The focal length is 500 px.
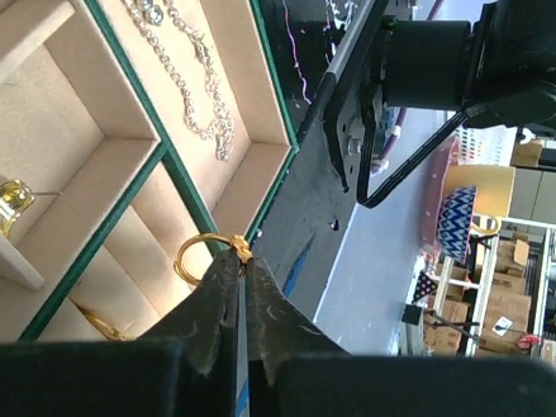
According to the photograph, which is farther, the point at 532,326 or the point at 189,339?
the point at 532,326

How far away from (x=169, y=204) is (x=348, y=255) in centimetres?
27.9

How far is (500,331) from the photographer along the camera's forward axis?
3497 mm

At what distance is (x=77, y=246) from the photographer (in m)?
0.114

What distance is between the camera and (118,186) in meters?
0.125

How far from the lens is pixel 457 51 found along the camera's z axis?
33.0 cm

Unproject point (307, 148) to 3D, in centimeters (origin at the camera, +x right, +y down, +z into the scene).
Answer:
(1.7, -3.5, 29.2)

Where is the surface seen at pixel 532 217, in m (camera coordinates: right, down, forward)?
(1.933, 0.067, 3.844)

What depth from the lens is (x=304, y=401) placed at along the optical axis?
0.111ft

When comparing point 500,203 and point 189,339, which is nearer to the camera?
point 189,339

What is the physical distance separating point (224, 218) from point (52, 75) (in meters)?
0.093

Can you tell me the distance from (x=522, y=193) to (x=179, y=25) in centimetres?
428.4

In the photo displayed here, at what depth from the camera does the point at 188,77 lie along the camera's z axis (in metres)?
0.171

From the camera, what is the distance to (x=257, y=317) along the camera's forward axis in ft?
0.305

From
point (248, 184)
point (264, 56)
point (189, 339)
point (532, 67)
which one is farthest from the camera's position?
point (532, 67)

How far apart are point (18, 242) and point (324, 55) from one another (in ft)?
0.744

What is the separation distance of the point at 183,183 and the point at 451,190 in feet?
2.198

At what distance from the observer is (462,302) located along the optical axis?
3.522 metres

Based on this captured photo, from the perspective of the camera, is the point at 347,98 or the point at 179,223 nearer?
the point at 179,223

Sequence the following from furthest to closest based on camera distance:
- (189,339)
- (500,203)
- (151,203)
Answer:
(500,203) > (151,203) > (189,339)

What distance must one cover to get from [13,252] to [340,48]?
0.272 m

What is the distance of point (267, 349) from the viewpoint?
0.252 ft

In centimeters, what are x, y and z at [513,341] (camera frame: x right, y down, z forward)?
(161.1, 91.2, 346.0)
